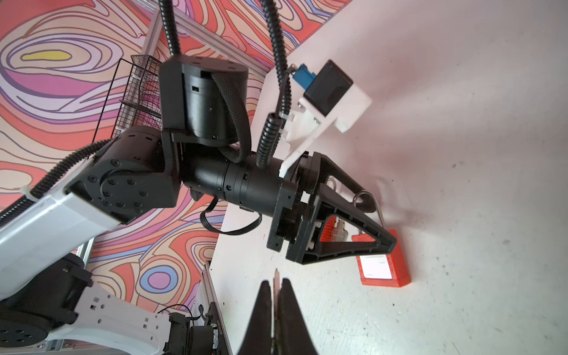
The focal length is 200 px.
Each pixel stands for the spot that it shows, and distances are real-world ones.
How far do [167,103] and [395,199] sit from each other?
0.763 feet

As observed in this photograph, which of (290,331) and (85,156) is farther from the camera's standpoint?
(85,156)

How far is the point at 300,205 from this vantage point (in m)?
0.188

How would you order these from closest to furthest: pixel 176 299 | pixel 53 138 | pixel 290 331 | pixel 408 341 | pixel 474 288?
pixel 290 331 < pixel 474 288 < pixel 408 341 < pixel 53 138 < pixel 176 299

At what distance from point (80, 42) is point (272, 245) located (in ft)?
2.589

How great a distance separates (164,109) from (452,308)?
26.6cm

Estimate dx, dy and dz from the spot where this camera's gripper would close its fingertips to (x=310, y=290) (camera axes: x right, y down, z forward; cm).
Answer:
(5.4, 9.7, 18.3)

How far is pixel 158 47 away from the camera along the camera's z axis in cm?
64.1

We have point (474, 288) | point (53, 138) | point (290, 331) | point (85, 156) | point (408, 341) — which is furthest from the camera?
point (53, 138)

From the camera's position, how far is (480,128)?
166 mm

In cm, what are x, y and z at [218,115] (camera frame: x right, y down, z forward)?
(-4.4, -4.7, 16.3)

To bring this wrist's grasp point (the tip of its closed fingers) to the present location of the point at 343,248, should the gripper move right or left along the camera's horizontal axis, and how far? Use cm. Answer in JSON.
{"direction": "right", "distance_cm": 6.2}

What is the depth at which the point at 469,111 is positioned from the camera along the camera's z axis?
0.575ft

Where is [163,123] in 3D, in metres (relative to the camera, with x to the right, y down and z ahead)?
(-0.091, -0.042, 0.166)

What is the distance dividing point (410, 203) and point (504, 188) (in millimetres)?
63

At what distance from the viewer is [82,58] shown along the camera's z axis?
1.866ft

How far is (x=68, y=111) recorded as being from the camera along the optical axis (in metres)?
0.566

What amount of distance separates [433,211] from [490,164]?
2.03 inches

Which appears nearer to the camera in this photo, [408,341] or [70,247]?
[408,341]

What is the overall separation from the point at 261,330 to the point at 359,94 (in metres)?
0.149

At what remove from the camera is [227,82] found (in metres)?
0.149

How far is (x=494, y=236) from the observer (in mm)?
143

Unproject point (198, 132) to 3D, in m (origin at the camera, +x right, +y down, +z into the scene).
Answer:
(-0.063, -0.036, 0.170)

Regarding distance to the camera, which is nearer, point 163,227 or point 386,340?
point 386,340

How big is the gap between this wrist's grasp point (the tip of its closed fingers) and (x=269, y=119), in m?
0.097

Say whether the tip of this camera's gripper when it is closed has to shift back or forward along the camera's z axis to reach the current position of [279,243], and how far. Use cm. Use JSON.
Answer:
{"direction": "forward", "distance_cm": 7.5}

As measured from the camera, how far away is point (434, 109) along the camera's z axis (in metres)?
0.201
